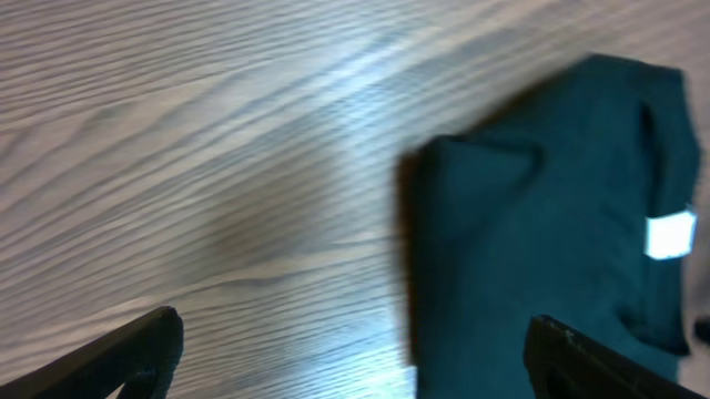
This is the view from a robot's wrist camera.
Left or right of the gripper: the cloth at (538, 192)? right
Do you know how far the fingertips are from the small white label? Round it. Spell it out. twenty-seven centimetres
